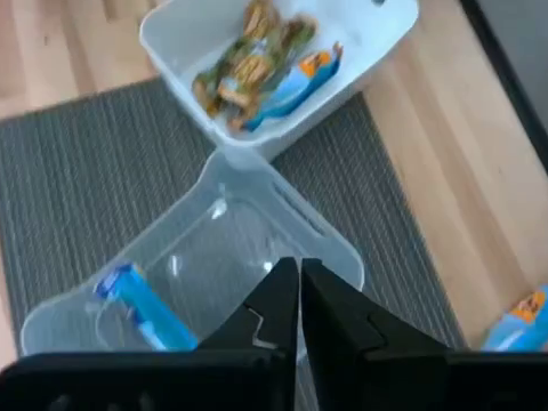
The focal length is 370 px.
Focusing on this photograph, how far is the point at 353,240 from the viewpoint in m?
0.33

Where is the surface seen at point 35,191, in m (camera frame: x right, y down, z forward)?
(-0.211, -0.013, 0.320)

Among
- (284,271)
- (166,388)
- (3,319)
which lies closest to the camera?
(166,388)

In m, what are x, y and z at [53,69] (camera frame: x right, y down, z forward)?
(-0.213, -0.131, 0.349)

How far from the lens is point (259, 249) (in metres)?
0.32

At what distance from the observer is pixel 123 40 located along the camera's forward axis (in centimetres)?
36.5

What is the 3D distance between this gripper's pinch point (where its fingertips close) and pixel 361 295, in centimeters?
3.2

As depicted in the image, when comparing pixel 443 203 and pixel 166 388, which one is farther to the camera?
pixel 443 203

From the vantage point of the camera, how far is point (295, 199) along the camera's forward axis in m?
0.26

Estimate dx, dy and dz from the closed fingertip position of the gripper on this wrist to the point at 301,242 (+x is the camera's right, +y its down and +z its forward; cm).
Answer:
(1.7, 1.2, 21.0)

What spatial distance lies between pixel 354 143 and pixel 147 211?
199 mm

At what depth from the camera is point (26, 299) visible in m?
0.30

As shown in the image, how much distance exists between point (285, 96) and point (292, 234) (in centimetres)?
12.2

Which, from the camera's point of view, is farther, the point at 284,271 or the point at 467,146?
the point at 467,146

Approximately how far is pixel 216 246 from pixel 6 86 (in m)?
0.25

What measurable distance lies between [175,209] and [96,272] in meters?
0.09

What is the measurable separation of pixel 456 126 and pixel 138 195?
0.31 m

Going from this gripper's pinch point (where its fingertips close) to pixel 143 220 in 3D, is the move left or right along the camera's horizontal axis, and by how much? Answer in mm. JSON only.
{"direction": "left", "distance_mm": 122}

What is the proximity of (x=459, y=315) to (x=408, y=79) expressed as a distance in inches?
8.98

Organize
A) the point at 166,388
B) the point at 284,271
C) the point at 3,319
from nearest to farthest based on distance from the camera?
the point at 166,388, the point at 284,271, the point at 3,319

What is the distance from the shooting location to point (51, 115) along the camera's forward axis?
0.34 meters

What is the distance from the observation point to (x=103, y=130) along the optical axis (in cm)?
33.8

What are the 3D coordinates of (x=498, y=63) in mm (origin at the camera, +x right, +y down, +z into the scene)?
(229, -145, 382)

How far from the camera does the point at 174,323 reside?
0.27m

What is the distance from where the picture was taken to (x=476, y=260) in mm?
328

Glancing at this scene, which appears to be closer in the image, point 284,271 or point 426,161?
point 284,271

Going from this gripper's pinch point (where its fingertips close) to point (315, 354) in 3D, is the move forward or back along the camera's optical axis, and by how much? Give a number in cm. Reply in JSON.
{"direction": "back", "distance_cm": 2.5}
